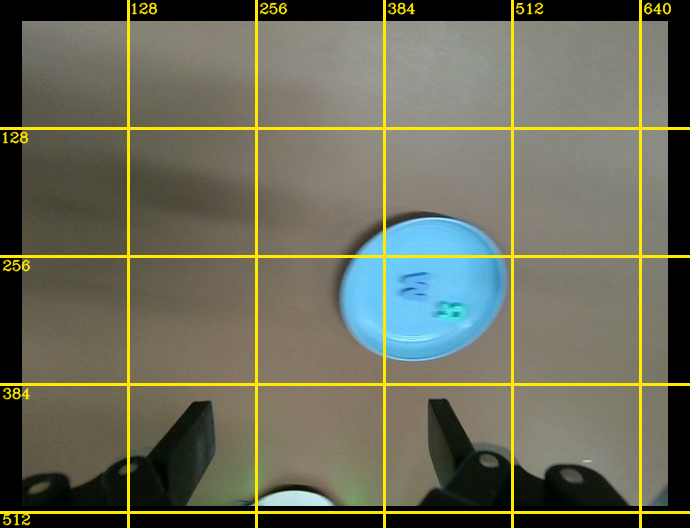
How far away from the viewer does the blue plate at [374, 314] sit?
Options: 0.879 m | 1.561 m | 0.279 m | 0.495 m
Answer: 0.495 m
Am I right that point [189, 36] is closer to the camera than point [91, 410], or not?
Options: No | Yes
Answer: Yes
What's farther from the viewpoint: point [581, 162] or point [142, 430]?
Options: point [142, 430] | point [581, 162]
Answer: point [142, 430]
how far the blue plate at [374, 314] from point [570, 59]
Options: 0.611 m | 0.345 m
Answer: 0.345 m
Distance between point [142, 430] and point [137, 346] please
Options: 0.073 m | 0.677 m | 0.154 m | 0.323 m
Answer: 0.154 m
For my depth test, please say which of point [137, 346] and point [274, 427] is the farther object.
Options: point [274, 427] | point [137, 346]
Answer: point [274, 427]
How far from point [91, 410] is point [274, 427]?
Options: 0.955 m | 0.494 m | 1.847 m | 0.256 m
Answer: 0.256 m
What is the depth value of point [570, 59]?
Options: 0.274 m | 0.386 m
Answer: 0.386 m
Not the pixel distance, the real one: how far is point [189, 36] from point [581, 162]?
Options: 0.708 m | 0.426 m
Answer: 0.426 m
